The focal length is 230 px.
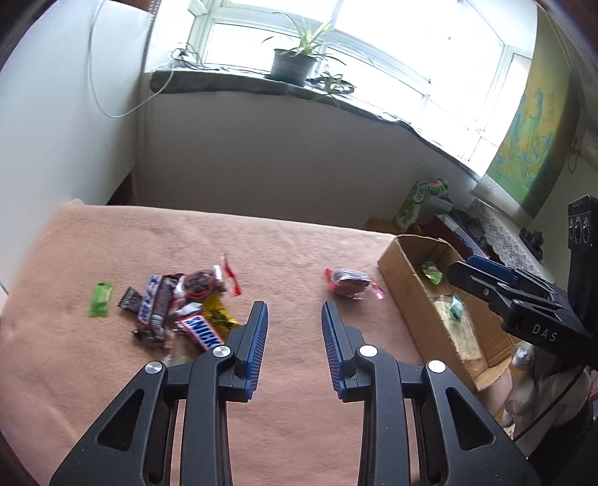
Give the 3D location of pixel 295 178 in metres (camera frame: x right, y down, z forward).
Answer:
(0.002, -0.245, 0.784)

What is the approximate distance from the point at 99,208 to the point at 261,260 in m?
0.280

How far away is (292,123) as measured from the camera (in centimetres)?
63.5

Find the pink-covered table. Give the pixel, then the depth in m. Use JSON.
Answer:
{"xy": [280, 243], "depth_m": 0.332}

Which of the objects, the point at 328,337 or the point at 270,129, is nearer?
the point at 328,337

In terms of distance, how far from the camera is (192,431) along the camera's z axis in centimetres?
4.1

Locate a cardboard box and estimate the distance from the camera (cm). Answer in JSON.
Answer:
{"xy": [404, 273], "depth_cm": 29.0}

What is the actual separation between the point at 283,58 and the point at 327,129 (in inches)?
11.21

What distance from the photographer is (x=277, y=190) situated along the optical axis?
31.55 inches

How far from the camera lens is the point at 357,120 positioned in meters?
0.661

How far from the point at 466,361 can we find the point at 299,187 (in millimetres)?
737

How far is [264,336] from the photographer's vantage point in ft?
0.325

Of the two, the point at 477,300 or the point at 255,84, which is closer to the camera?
the point at 477,300

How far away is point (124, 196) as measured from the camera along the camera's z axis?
624 mm

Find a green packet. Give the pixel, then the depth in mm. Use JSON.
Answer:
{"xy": [432, 271], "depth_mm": 356}

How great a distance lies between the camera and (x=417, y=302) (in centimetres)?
26.1

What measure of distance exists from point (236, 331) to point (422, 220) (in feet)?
3.345

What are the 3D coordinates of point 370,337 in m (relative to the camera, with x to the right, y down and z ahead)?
(0.093, 0.109, 0.258)

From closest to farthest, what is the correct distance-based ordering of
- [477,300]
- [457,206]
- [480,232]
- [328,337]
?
[328,337] < [477,300] < [480,232] < [457,206]

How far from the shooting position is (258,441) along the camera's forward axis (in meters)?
0.142
